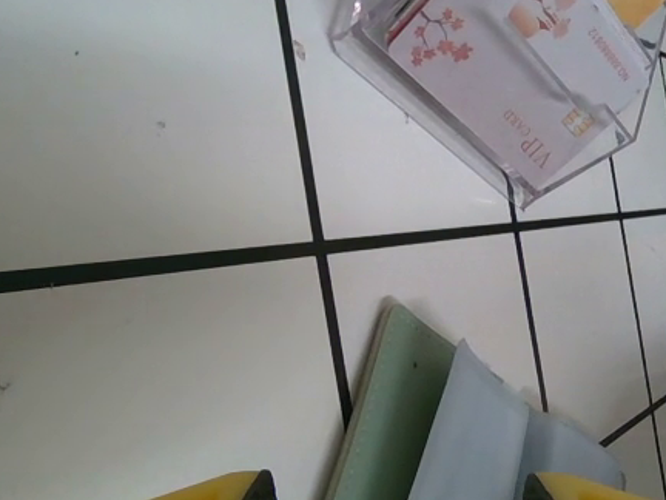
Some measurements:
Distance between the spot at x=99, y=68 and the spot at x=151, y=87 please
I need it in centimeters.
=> About 1.2 cm apart.
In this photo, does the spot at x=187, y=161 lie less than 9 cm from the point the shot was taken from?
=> no
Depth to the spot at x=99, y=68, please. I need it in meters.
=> About 0.138 m from the camera.
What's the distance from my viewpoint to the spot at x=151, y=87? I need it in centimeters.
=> Around 14.5 cm.
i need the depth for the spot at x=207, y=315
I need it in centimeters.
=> The camera is 14.5 cm from the spot at x=207, y=315.
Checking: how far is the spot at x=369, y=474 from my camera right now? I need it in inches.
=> Roughly 6.5 in from the viewpoint.
